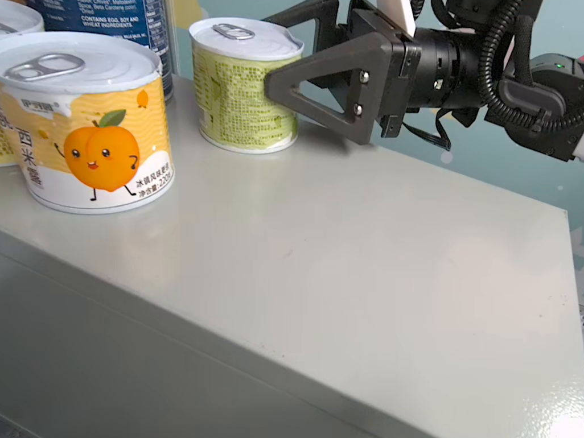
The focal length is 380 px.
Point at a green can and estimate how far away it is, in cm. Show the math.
Location: (240, 49)
Opposite edges: (237, 151), (247, 19)
Span in pixels = √((247 − 237)² + (151 − 19)²) = 132 px
True span ≈ 8.7 cm
Distance from the camera = focal length × true span ÷ span in pixels = 380 × 8.7 ÷ 132 = 25.0 cm
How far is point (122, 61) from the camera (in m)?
0.198
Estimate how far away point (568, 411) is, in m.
0.165
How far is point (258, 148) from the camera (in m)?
0.272
